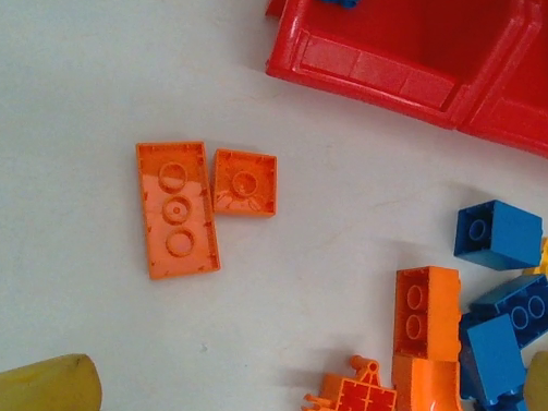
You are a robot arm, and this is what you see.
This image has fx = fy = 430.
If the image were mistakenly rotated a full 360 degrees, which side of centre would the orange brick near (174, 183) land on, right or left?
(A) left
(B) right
A
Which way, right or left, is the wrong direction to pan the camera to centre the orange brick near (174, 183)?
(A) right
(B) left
A
